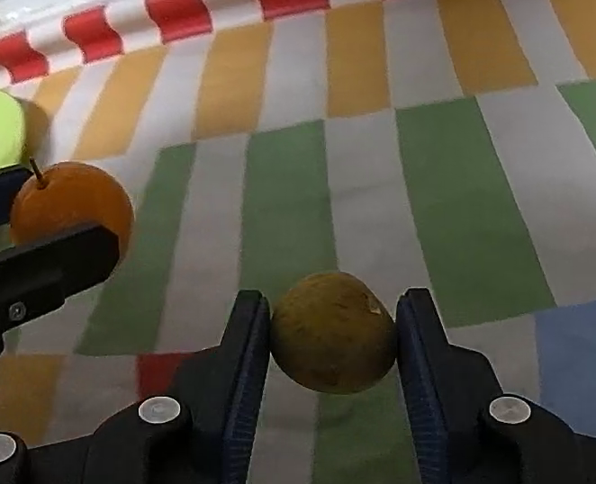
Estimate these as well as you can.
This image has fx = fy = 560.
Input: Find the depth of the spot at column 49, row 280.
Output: 12.9 centimeters
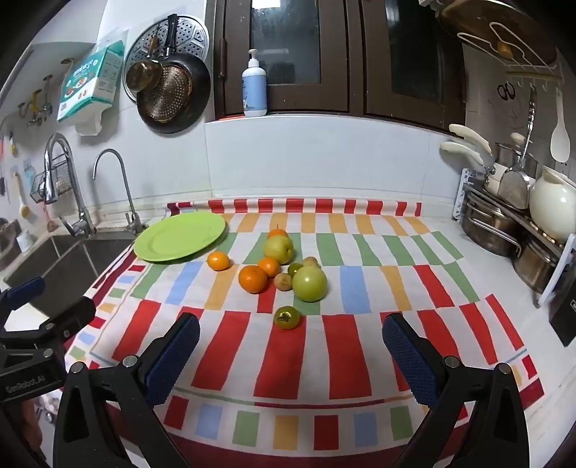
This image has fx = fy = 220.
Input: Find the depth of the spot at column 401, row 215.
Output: 54.8 centimeters
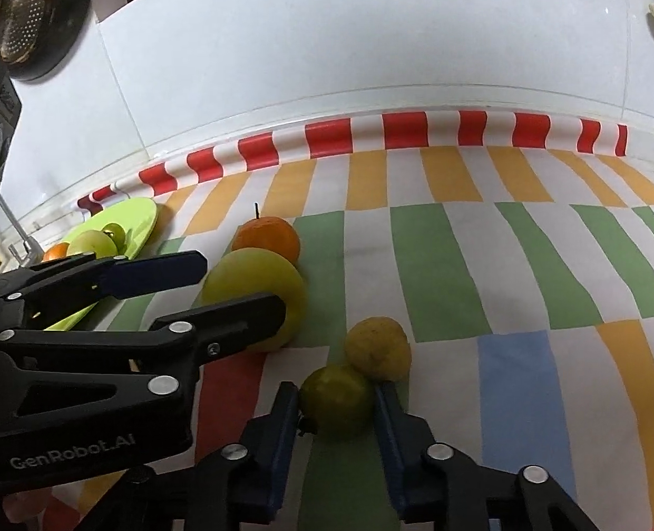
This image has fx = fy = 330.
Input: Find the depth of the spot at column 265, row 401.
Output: 13.3 centimeters
